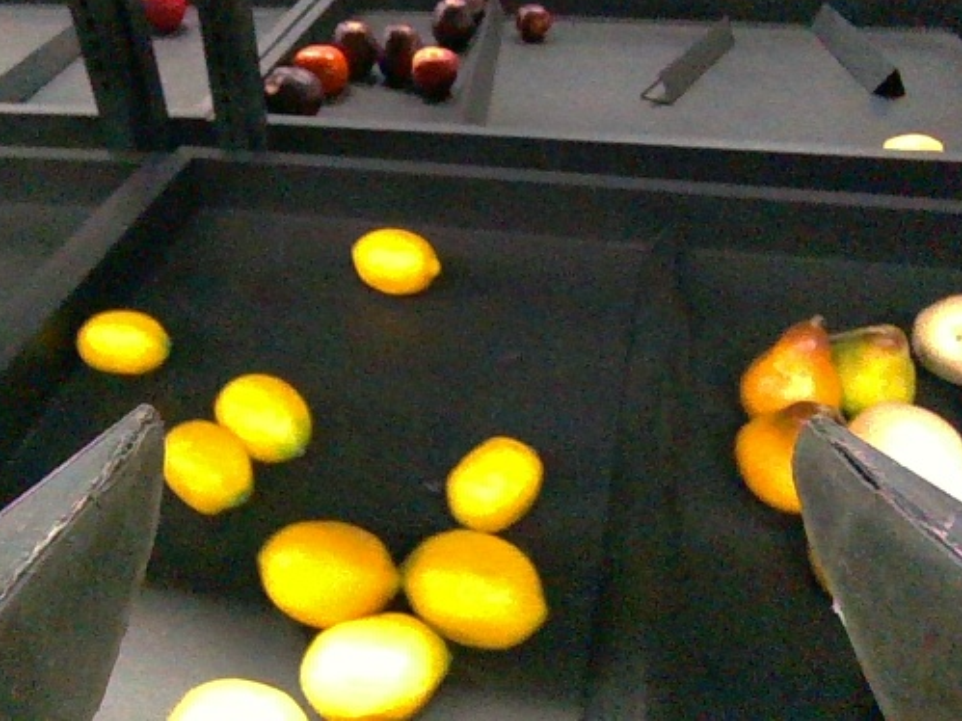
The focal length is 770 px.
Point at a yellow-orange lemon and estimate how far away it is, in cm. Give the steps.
Position in the image: (394, 261)
Endpoints: (353, 262), (440, 262)
Size in pixels = 440 - 353 = 87 px
Actual size ≈ 9.1 cm
Distance = focal length × actual size / size in pixels = 770 × 9.1 / 87 = 80.5 cm
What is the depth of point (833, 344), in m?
0.63
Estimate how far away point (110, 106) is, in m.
0.92
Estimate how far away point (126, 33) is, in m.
0.88
